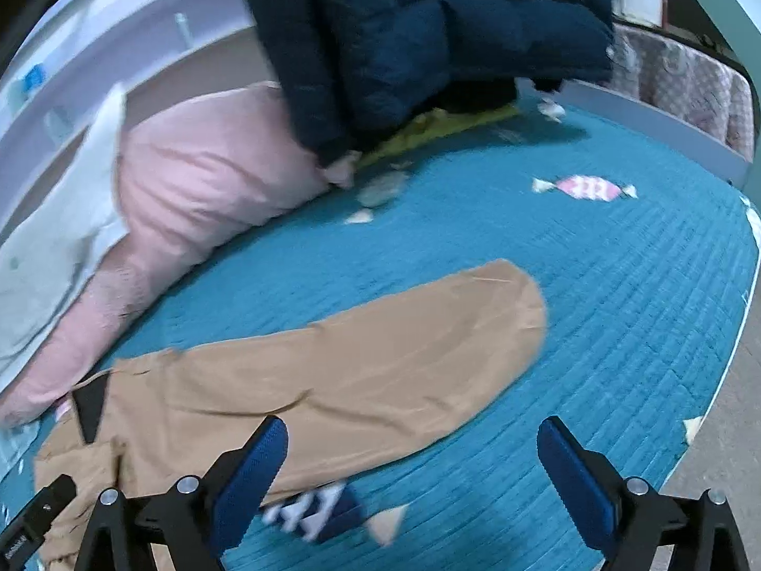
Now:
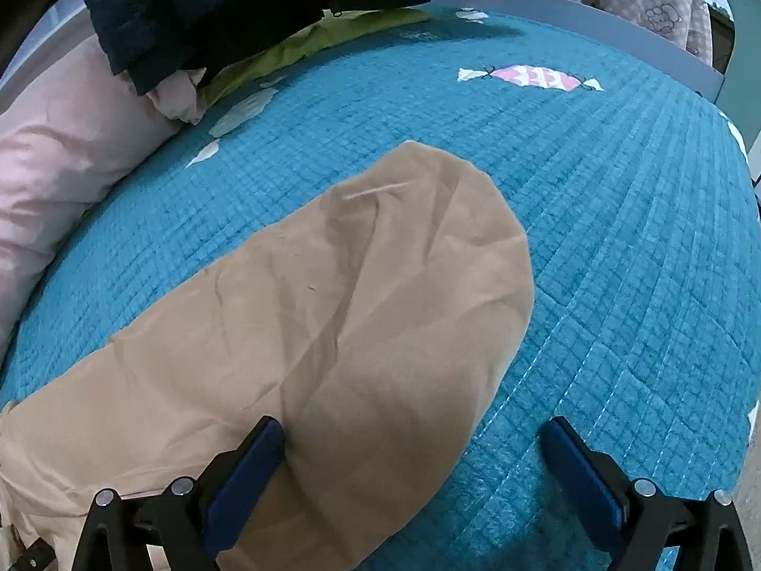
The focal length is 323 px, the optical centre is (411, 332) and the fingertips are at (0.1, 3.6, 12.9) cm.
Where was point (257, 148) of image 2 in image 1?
[401, 226]
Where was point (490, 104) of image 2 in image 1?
[551, 215]
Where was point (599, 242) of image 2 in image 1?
[593, 312]
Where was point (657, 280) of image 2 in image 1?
[624, 335]
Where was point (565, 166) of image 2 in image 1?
[586, 266]
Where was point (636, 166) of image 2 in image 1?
[637, 264]
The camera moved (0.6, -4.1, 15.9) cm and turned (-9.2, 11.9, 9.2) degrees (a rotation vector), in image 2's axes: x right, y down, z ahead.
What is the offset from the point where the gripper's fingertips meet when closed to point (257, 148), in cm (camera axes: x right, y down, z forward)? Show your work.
Same point in image 1: (401, 226)
Lens distortion: too large to triangulate
Estimated depth ≈ 21.8 cm
Right of the camera ≈ -13.1 cm
Down from the camera ≈ -15.6 cm
From the fingertips = (right, down, depth) − fingertips = (-13.1, -15.6, 21.8) − (0.1, 3.6, 12.9) = (-13.2, -19.2, 8.9) cm
Between the fingers? no
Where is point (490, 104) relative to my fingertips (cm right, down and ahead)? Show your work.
Same point in image 1: (551, 215)
Lens distortion: too large to triangulate
Estimated depth ≈ 22.5 cm
Right of the camera ≈ 7.0 cm
Down from the camera ≈ -20.0 cm
From the fingertips = (right, down, depth) − fingertips = (7.0, -20.0, 22.5) − (0.1, 3.6, 12.9) = (6.9, -23.6, 9.6) cm
Between the fingers? no
